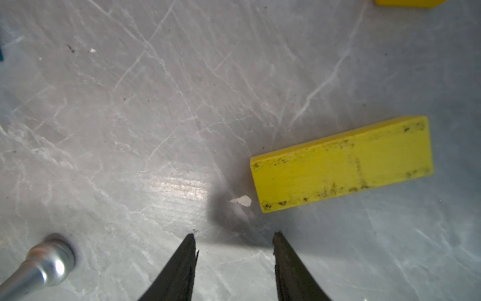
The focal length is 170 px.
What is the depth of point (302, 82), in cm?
9.7
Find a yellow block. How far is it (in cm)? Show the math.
Position in the image: (378, 155)
Edge pixels: (255, 183), (430, 142)
Size in the image = √((430 - 255)² + (183 - 142)²) = 180 px
Actual size ≈ 9.1 cm
Distance = focal length × actual size / size in the image = 170 × 9.1 / 180 = 8.6 cm
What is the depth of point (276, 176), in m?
0.093
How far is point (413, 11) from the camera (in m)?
0.087
